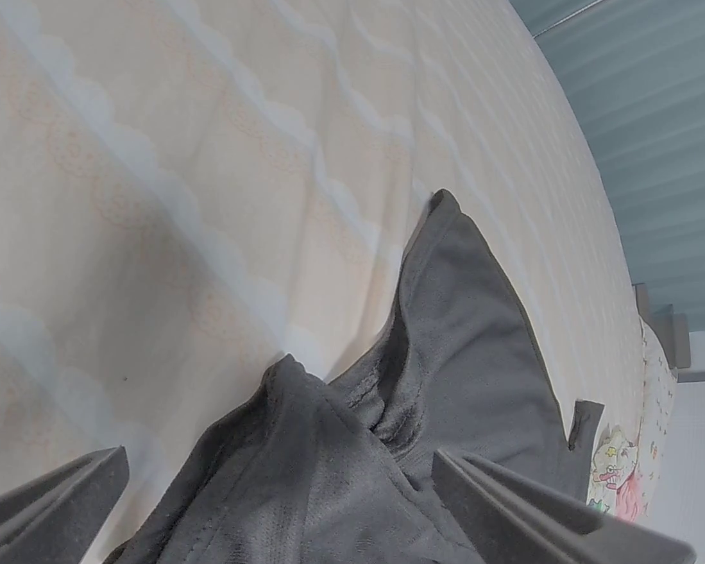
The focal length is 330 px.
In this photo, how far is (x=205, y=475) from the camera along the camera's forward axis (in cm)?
10.5

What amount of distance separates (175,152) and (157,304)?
65 mm

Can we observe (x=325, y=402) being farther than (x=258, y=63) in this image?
No

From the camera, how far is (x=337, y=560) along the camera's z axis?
4.74 inches

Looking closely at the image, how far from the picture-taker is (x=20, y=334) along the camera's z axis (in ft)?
0.240

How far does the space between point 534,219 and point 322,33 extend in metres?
0.313

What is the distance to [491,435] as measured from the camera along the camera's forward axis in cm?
24.4

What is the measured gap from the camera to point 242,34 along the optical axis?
15.6cm

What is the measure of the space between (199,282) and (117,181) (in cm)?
5.1

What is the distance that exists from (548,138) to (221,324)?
64.9 cm

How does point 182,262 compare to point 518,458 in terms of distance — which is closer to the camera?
point 182,262

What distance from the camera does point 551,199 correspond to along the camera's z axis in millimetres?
459

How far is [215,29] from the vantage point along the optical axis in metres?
0.144

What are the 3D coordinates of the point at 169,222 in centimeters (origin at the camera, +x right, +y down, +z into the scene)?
(-7.0, -2.4, 11.6)

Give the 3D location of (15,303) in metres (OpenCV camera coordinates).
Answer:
(-0.107, 0.006, 0.073)

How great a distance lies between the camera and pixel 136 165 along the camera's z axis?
0.358 ft

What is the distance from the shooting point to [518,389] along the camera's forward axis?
0.926 feet

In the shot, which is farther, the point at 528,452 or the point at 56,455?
the point at 528,452

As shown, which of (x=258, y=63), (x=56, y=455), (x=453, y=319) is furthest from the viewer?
(x=453, y=319)

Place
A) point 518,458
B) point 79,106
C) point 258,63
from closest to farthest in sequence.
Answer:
point 79,106 → point 258,63 → point 518,458

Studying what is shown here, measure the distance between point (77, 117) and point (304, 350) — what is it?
13.8 centimetres

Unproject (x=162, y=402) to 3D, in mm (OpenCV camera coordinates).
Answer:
(-67, 44, 102)

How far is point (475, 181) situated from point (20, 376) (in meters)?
0.330
